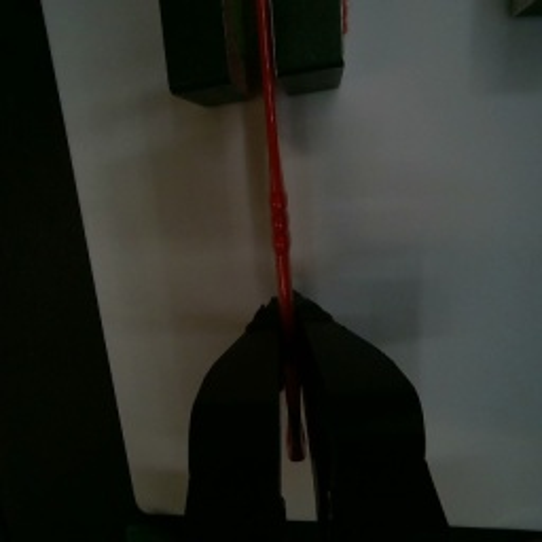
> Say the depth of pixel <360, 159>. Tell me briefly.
Roughly 115 mm from the viewpoint.
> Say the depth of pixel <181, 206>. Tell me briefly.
Roughly 128 mm from the viewpoint.
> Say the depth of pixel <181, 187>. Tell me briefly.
Roughly 126 mm from the viewpoint.
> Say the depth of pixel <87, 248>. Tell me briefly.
Roughly 138 mm from the viewpoint.
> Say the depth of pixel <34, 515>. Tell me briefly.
Roughly 175 mm from the viewpoint.
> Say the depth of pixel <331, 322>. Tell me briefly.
Roughly 110 mm from the viewpoint.
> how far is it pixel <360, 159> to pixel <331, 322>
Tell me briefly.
Close to 44 mm.
